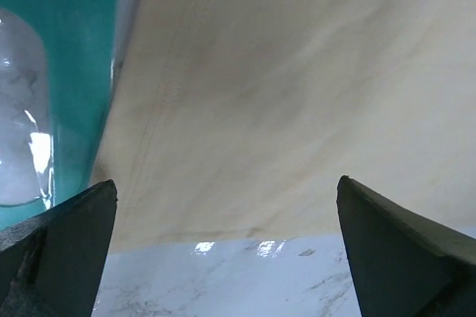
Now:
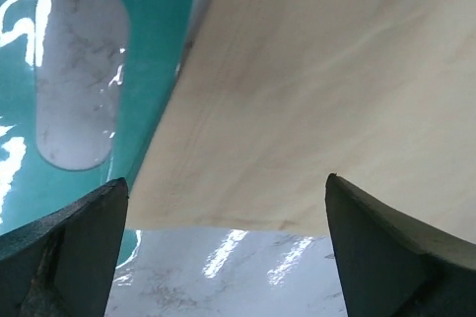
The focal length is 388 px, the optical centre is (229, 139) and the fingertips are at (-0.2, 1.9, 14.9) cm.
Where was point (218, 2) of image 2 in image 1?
[145, 16]
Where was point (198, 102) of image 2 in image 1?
[139, 124]
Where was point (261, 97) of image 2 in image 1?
[210, 112]
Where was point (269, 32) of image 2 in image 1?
[209, 43]
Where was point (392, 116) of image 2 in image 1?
[356, 115]
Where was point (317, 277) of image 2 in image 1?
[293, 273]
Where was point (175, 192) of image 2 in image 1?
[128, 216]
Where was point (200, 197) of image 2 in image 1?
[158, 216]
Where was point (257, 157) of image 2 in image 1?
[214, 171]
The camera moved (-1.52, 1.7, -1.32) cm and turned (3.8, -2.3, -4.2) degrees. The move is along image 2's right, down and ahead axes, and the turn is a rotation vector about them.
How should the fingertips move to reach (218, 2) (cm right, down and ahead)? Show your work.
In image 1: (145, 16)
Lens distortion: small
Corrected for the turn = (145, 16) rotated by (-3.8, 2.3, 4.2) degrees = (171, 39)
Shift in x = 171 − 218 = -47 px
Pixels from centre = 171 − 229 = -58 px
Depth = (focal length × move right − pixels from centre × move ahead) / shift = (388 × (-1.52) − (-58) × (-1.32)) / (-47) = (-589.76 − 76.56) / (-47) = -666.32 / (-47) = 14.2 cm
Right of the camera = (x − centre x) × depth / focal length = (218 − 229) × 14.2 / 388 = -0.4 cm
Down from the camera = (y − centre y) × depth / focal length = (2 − 139) × 14.2 / 388 = -5.0 cm
From the fingertips = (right, down, depth) − fingertips = (-0.4, -5.0, 14.2) − (-0.2, 1.9, 14.9) = (-0.2, -6.9, -0.7) cm
Between the fingers? no
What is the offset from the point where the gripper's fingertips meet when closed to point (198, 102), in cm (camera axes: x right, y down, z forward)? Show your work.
In image 1: (139, 124)
Lens distortion: small
Corrected for the turn = (139, 124) rotated by (-3.8, 2.3, 4.2) degrees = (156, 144)
Shift in x = 156 − 198 = -42 px
Pixels from centre = 156 − 229 = -73 px
Depth = (focal length × move right − pixels from centre × move ahead) / shift = (388 × (-1.52) − (-73) × (-1.32)) / (-42) = (-589.76 − 96.36) / (-42) = -686.12 / (-42) = 16.3 cm
Right of the camera = (x − centre x) × depth / focal length = (198 − 229) × 16.3 / 388 = -1.3 cm
Down from the camera = (y − centre y) × depth / focal length = (102 − 139) × 16.3 / 388 = -1.6 cm
From the fingertips = (right, down, depth) − fingertips = (-1.3, -1.6, 16.3) − (-0.2, 1.9, 14.9) = (-1.1, -3.5, 1.4) cm
Between the fingers? no
